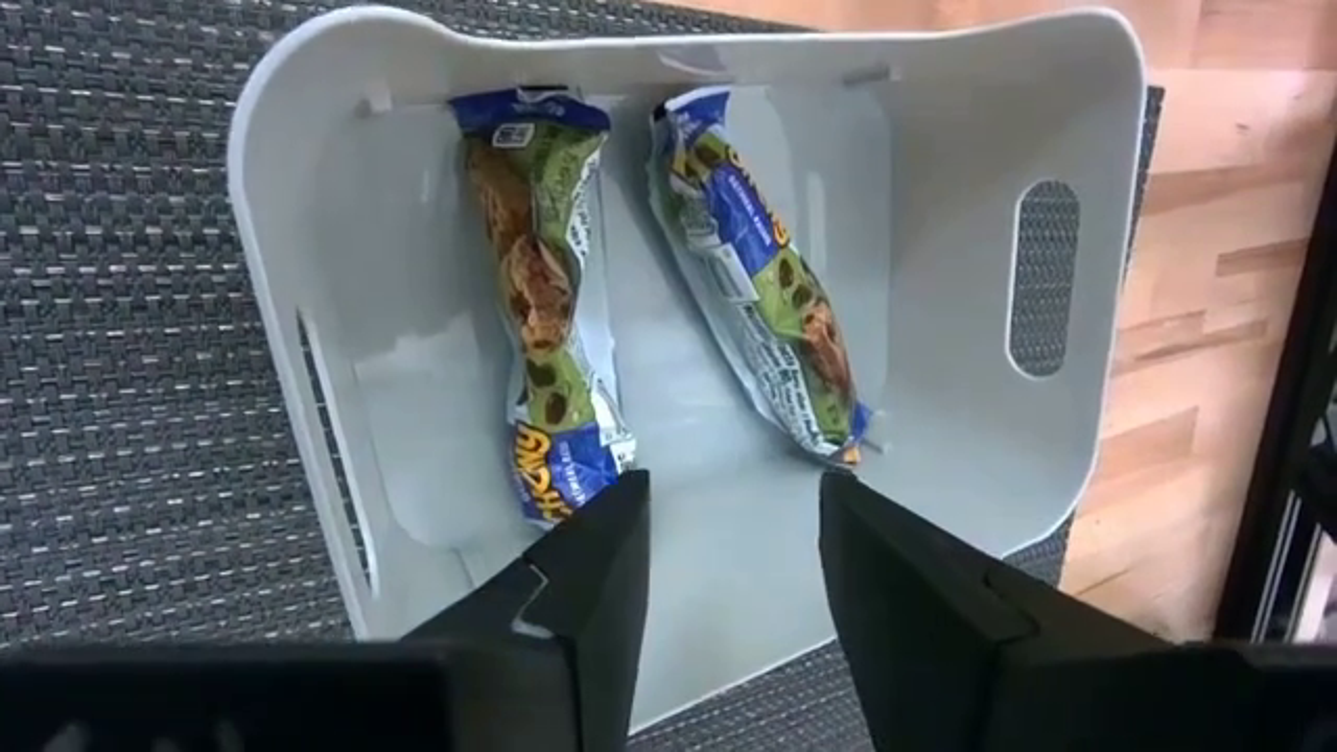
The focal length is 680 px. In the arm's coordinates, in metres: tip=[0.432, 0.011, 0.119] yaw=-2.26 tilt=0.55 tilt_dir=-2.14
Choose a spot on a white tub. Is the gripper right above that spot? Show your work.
White tub: pixel (1003, 481)
Spot straight below the gripper: (564, 389)
Gap right in the image: about 0.125 m
Gap up in the image: about -0.038 m
Image right, in the arm's axes = (cos(yaw), sin(yaw)) = (cos(-2.26), sin(-2.26)) = (-0.636, -0.772)
Image up, in the arm's axes = (-sin(yaw), cos(yaw)) = (0.772, -0.636)
Move = gap right * image right + gap up * image up = 0.125 * (-0.636, -0.772) + (-0.038) * (0.772, -0.636) = (-0.109, -0.072) m
Target = tip + move = (0.432, 0.011) + (-0.109, -0.072) = (0.323, -0.061) m
Length of the move = sqrt((-0.109)^2 + (-0.072)^2) = 0.131 m
Lined up (within 0.02 m)? 0.131 >= 0.02, so no
